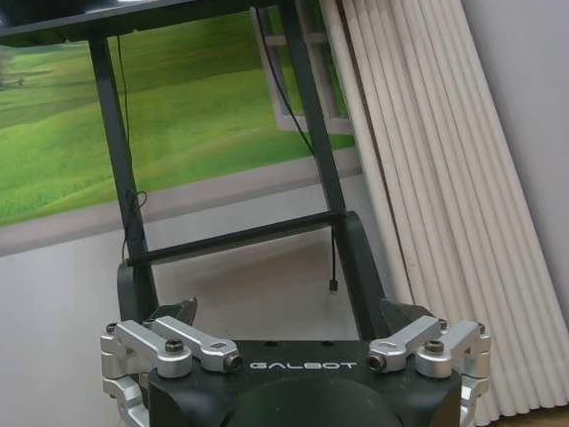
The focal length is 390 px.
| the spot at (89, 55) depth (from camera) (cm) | 112.0 |
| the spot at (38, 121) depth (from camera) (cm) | 109.8 |
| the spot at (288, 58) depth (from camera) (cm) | 113.9 |
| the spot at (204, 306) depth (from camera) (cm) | 105.9 |
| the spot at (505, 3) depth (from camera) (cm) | 93.0 |
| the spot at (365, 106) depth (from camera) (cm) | 102.2 |
